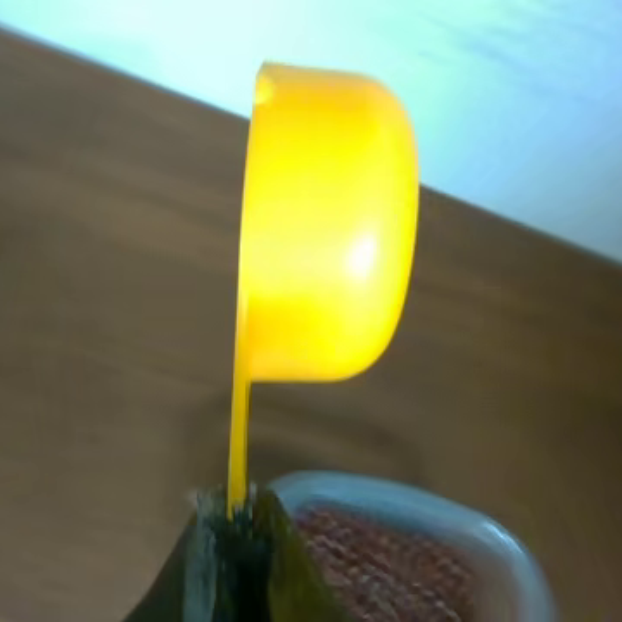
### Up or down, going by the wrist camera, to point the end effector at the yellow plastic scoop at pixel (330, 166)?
up

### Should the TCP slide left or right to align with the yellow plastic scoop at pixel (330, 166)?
right

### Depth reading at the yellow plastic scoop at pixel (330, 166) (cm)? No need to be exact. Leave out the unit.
10

